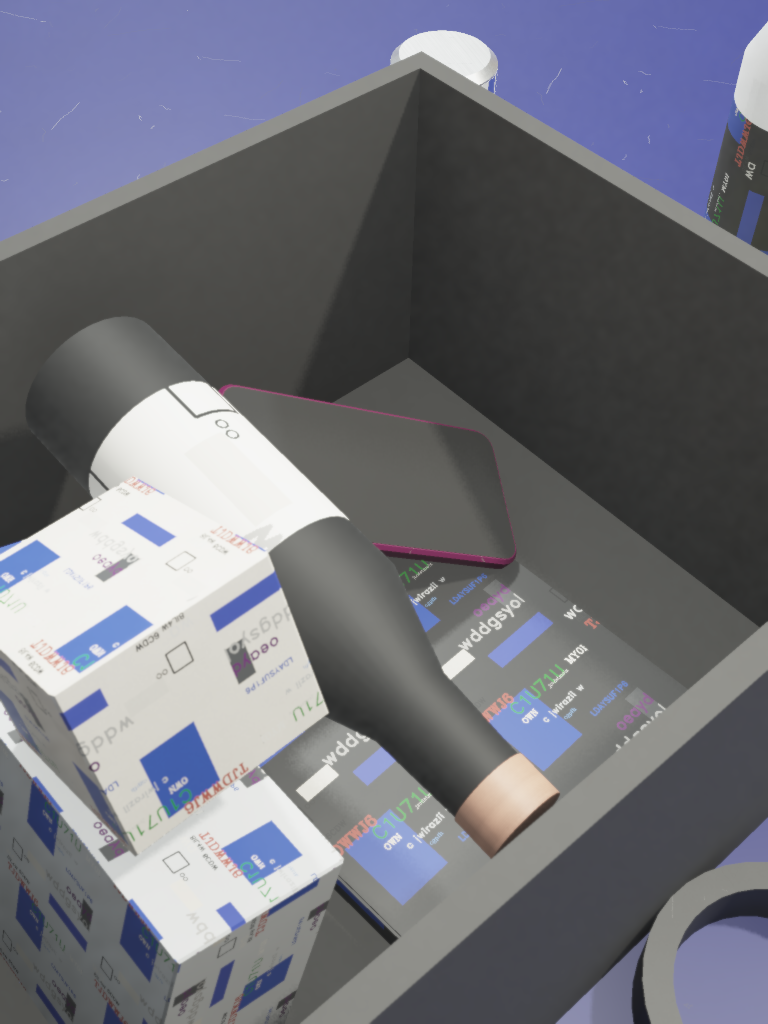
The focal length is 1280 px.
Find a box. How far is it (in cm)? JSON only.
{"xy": [149, 658], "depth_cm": 31.9}
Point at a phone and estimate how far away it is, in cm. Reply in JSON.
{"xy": [393, 476], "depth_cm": 54.3}
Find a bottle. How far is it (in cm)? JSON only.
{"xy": [319, 560], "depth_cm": 41.4}
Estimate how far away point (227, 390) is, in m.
0.51
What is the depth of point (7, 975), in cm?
45.7
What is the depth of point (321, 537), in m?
0.42
